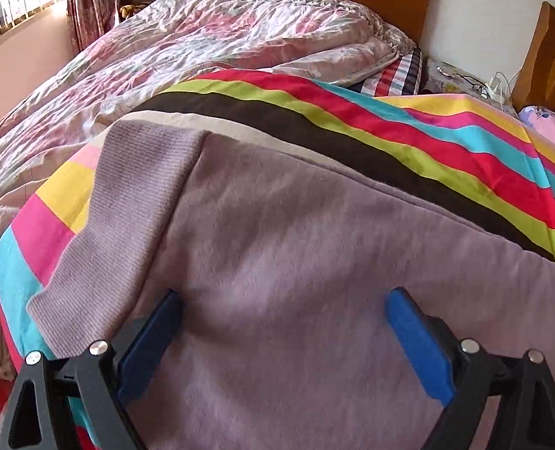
### Compute the depth difference, point x=468, y=172 minus point x=368, y=375. Report lengths in centimetres. Digits only.
11.0

### How much distance separates the camera from point x=352, y=34? Report lengths in centimetres. Digits only.
78.6

### How much distance separates the camera from point x=399, y=137? Report lengths in centimetres. Digits only.
23.2

### Please report the distance between the lens and point x=379, y=156. Report lengths in centimetres. Digits only.
18.5

### What is the depth value of point x=487, y=167? Report lengths in centimetres. Digits only.
21.5

### What distance is there between point x=468, y=172 and point x=487, y=167? Report lengths in centimetres. Digits only.
4.4

